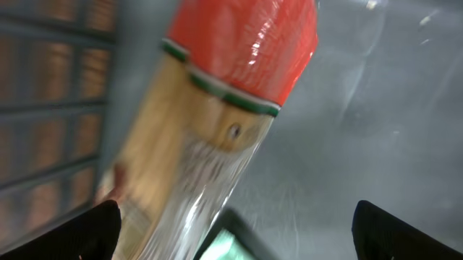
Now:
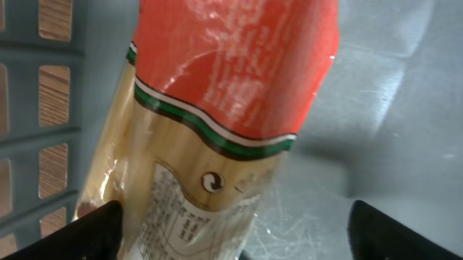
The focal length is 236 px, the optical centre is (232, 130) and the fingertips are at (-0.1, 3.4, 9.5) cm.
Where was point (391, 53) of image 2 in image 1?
[354, 53]
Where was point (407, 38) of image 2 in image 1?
[365, 44]
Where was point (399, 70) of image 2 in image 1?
[360, 66]
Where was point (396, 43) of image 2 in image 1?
[357, 46]
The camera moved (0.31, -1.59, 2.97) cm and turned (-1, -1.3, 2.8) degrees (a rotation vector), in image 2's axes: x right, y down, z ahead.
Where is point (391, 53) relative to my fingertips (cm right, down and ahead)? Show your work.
In image 1: (354, 53)
Lens distortion: small
With the camera's turn undone = (354, 53) rotated by (1, 1.3, -2.8) degrees = (358, 41)
Disparity in x = 358 − 391 = -33 px
Pixels from centre = 358 − 232 = 126 px
Depth = (focal length × move right − pixels from centre × move ahead) / disparity = (236 × 0.31 − 126 × 2.97) / (-33) = (73.16 − 374.22) / (-33) = -301.06 / (-33) = 9.1 cm
Right of the camera = (x − centre x) × depth / focal length = (391 − 232) × 9.1 / 236 = 6.1 cm
Down from the camera = (y − centre y) × depth / focal length = (53 − 130) × 9.1 / 236 = -3.0 cm
From the fingertips = (right, down, depth) − fingertips = (6.1, -3.0, 9.1) − (-0.1, 3.4, 9.5) = (6.2, -6.4, -0.4) cm
Between the fingers? no
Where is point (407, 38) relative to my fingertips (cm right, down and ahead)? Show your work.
In image 1: (365, 44)
Lens distortion: small
With the camera's turn undone = (365, 44) rotated by (1, 1.3, -2.8) degrees = (369, 31)
Disparity in x = 369 − 407 = -38 px
Pixels from centre = 369 − 232 = 137 px
Depth = (focal length × move right − pixels from centre × move ahead) / disparity = (236 × 0.31 − 137 × 2.97) / (-38) = (73.16 − 406.89) / (-38) = -333.73 / (-38) = 8.8 cm
Right of the camera = (x − centre x) × depth / focal length = (407 − 232) × 8.8 / 236 = 6.5 cm
Down from the camera = (y − centre y) × depth / focal length = (38 − 130) × 8.8 / 236 = -3.4 cm
From the fingertips = (right, down, depth) − fingertips = (6.5, -3.4, 8.8) − (-0.1, 3.4, 9.5) = (6.6, -6.8, -0.7) cm
Between the fingers? no
